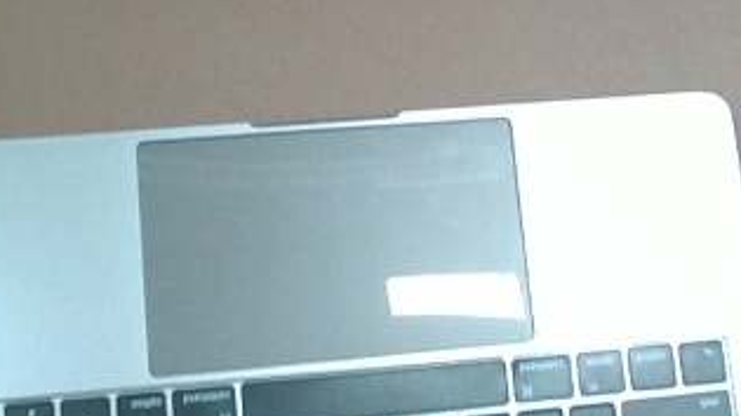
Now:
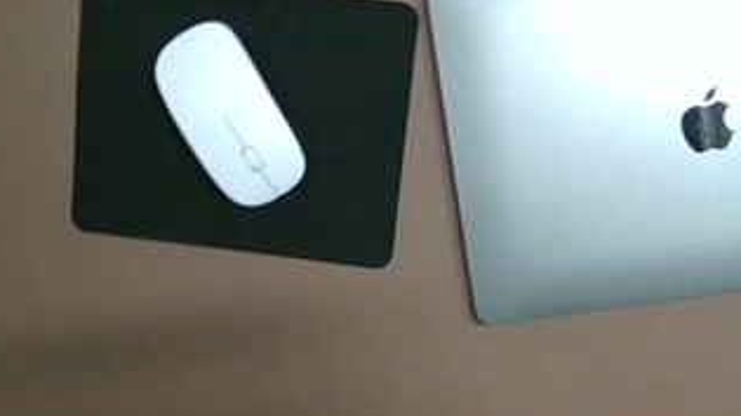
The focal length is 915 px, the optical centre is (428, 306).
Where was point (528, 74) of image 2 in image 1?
[54, 313]
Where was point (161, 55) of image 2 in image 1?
out of view
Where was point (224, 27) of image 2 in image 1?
out of view
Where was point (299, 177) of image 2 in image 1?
out of view
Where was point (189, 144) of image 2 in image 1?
out of view
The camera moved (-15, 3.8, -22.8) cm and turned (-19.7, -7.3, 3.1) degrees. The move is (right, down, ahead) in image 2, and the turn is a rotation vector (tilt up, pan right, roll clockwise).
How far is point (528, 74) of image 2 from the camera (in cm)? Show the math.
Match in image 1: (54, 313)
Lens distortion: small
With the camera's turn undone = (54, 313) rotated by (19.7, 7.3, -3.1) degrees = (161, 11)
Parallax in x = 161 - 528 = -367 px
Pixels from centre = 161 - 428 = -267 px
Depth = (focal length * move right - pixels from centre * move ahead) / parallax = (915 * (-15) - (-267) * (-22.8)) / (-367) = (-13725 - 6087.6) / (-367) = -19812.6 / (-367) = 54.0 cm
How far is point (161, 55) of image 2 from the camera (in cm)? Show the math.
Match in image 1: out of view, so can't triangulate
Depth by eye ≈ 55.4 cm
